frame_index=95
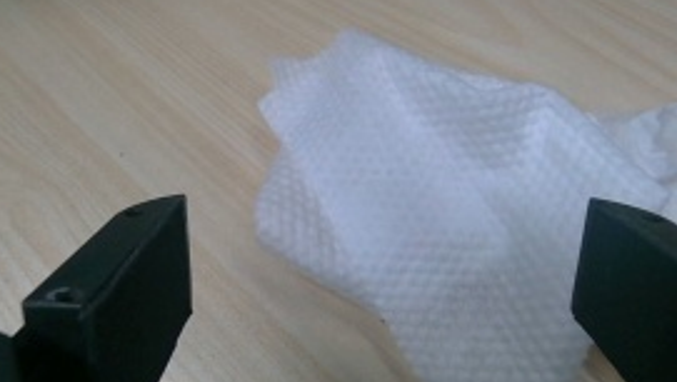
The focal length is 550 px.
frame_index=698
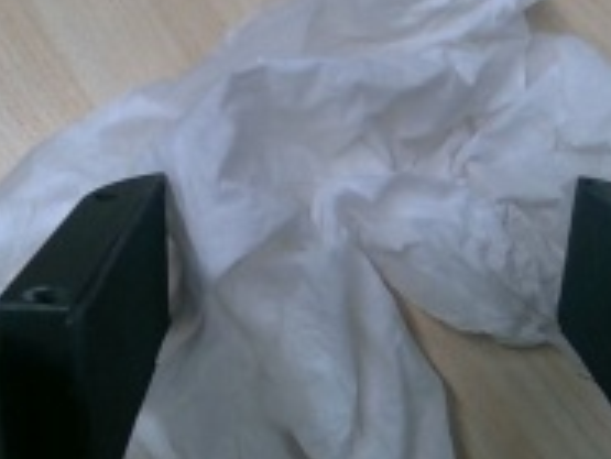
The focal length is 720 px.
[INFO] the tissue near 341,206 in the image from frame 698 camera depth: 94 millimetres.
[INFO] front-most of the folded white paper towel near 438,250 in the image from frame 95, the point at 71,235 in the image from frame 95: The folded white paper towel near 438,250 in the image from frame 95.
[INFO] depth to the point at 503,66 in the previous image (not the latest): 194 millimetres.
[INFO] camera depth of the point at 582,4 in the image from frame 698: 125 millimetres.
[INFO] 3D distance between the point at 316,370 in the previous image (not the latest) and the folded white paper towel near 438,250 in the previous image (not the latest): 48 millimetres.
